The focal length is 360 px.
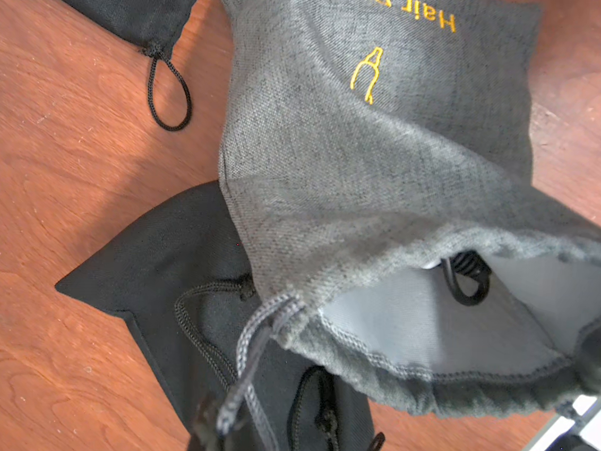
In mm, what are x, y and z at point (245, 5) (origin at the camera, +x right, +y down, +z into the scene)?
(-36, -134, 222)

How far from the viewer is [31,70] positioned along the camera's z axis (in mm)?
239

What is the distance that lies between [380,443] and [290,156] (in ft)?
0.681

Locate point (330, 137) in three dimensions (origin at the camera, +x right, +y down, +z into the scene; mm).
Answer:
(13, -40, 177)

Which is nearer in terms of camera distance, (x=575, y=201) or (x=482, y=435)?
(x=575, y=201)

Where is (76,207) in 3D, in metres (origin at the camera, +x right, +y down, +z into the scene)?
(-0.182, -0.013, 0.260)

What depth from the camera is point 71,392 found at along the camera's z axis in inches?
11.35

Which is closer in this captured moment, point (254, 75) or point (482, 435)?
point (254, 75)

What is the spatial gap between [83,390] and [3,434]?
96mm

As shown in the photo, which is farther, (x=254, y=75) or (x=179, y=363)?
(x=179, y=363)

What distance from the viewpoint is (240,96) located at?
0.191 metres

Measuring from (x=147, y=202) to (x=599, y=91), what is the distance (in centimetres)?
32.0

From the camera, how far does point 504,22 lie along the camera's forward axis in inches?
10.01

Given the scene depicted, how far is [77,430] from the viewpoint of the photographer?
0.967ft

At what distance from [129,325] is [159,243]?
0.241ft

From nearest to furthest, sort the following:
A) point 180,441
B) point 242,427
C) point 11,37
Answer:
point 242,427, point 11,37, point 180,441

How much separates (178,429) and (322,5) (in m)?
0.321

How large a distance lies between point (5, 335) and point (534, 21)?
460 mm

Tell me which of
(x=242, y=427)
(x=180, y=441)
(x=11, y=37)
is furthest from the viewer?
(x=180, y=441)

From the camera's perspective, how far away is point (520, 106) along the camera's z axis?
0.835ft

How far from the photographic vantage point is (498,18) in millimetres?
253

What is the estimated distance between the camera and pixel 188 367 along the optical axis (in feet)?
0.798

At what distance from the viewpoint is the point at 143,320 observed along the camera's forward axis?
25.7 centimetres
